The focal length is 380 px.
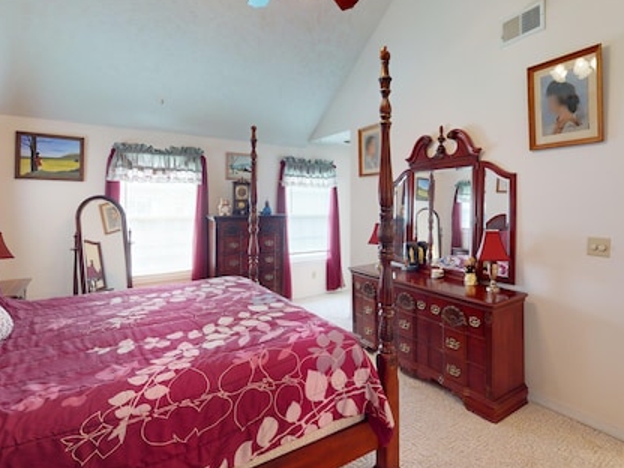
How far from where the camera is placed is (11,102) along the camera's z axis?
13.3ft

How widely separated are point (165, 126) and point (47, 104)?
115cm

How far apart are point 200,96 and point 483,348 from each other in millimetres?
3878

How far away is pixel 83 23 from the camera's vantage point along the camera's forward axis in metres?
3.39

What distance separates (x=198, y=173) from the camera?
5.00m

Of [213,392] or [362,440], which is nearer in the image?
[213,392]

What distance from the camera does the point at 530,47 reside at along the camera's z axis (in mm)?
2542

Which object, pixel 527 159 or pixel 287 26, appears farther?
pixel 287 26

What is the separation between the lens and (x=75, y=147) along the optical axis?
4.46 m

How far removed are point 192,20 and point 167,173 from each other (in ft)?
6.16

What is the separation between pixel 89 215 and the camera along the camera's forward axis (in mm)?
4478

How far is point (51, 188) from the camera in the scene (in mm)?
4379

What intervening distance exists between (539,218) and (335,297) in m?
3.70

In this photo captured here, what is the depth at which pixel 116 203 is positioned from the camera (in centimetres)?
458

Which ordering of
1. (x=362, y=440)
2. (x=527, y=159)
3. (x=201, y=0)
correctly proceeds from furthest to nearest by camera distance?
1. (x=201, y=0)
2. (x=527, y=159)
3. (x=362, y=440)

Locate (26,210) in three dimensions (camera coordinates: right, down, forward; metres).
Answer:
(-2.99, -0.24, 4.27)

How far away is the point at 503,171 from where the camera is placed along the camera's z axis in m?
2.73

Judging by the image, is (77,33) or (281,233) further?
(281,233)

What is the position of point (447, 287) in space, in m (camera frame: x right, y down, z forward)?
(1.05, 0.41, 2.81)

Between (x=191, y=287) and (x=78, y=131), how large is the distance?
277cm

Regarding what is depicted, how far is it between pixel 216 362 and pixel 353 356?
0.60 meters

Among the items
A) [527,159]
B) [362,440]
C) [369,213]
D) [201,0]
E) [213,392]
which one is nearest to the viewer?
[213,392]

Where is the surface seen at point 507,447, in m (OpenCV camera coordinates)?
(1.15, 1.25, 2.11)
